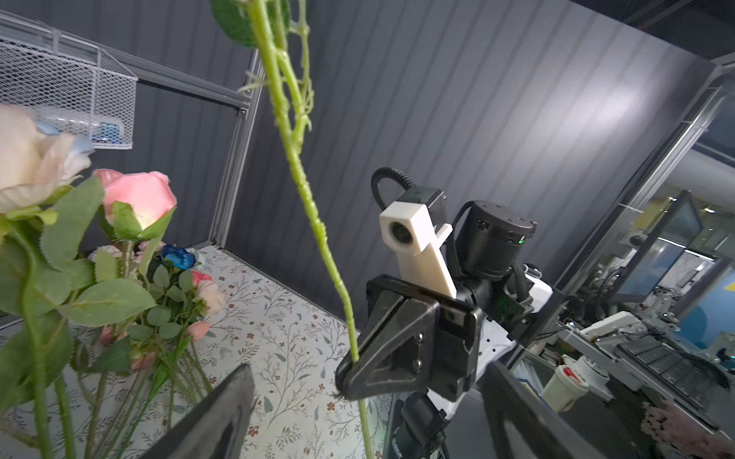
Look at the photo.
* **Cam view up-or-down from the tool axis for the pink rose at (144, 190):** up
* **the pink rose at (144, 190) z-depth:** 215 millimeters
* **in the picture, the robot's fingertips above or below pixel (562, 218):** below
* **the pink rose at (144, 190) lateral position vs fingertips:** left: 185 millimeters
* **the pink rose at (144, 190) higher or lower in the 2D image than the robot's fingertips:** higher
